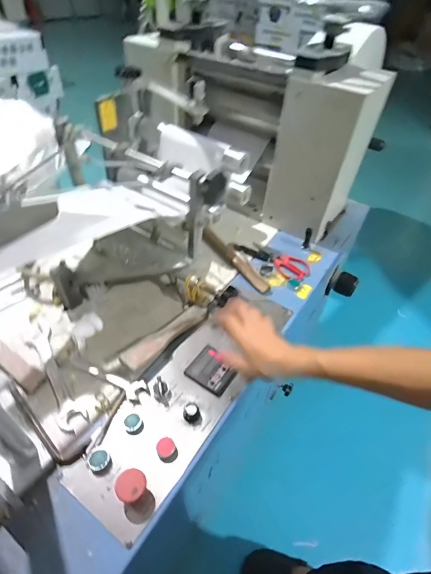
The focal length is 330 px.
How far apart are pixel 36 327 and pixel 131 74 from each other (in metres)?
0.58

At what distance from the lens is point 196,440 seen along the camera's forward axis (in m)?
0.51

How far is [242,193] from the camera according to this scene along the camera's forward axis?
0.82 meters

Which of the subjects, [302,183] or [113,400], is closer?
[113,400]

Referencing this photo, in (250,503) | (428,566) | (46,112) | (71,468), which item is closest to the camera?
(71,468)

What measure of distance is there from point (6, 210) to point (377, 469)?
1.37m

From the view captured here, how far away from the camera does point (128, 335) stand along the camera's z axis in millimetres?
617

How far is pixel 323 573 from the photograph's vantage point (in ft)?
2.72

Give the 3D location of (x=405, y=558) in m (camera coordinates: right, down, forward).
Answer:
(0.620, 0.884, 1.077)

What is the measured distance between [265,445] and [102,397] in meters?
1.03

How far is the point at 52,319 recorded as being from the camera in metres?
0.64

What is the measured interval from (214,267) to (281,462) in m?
0.97

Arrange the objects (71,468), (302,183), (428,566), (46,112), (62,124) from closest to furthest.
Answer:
(71,468) < (62,124) < (302,183) < (428,566) < (46,112)

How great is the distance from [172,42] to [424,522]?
158.6cm

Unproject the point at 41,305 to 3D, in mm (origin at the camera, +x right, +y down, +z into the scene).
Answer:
(-345, 36, 654)

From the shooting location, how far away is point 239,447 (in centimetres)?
137.1

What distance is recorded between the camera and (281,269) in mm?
778

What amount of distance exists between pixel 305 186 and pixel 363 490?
3.638 feet

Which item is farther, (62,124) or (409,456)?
(409,456)

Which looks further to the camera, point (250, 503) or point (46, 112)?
point (46, 112)

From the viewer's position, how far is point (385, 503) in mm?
1154

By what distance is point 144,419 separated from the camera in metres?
0.52

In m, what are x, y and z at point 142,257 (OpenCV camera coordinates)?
(-0.145, -0.058, 0.656)
